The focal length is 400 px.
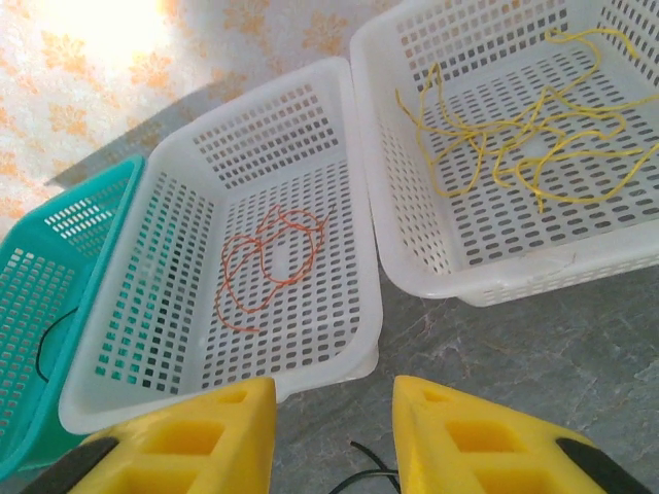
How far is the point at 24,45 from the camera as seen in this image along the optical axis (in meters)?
0.465

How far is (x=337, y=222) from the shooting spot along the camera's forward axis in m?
0.424

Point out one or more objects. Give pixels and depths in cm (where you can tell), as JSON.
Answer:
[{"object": "white perforated plastic basket", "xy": [368, 268], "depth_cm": 24.8}, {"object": "thin yellow tangled cable", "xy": [534, 130]}, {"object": "teal perforated plastic basket", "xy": [62, 258], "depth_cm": 58.6}, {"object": "thin orange-red looped cable", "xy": [280, 283]}]

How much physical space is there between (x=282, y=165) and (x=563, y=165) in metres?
0.308

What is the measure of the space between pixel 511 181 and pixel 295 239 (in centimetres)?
22.3

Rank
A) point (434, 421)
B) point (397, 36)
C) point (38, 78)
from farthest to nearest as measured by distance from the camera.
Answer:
point (38, 78)
point (397, 36)
point (434, 421)

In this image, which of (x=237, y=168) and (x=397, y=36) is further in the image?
(x=237, y=168)

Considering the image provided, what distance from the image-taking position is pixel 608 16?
37.9 cm

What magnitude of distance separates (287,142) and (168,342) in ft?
0.852

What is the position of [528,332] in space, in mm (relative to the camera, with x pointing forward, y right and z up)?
(287, 140, -64)

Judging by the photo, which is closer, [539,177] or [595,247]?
[595,247]

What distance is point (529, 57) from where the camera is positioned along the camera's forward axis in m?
0.431

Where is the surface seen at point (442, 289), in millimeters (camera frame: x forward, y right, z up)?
(219, 59, -25)

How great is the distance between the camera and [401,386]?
0.083m

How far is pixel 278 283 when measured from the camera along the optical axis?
1.349 feet

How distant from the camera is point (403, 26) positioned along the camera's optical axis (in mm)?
425

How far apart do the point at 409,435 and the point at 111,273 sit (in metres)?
0.375

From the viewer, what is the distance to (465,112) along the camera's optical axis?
1.415 feet
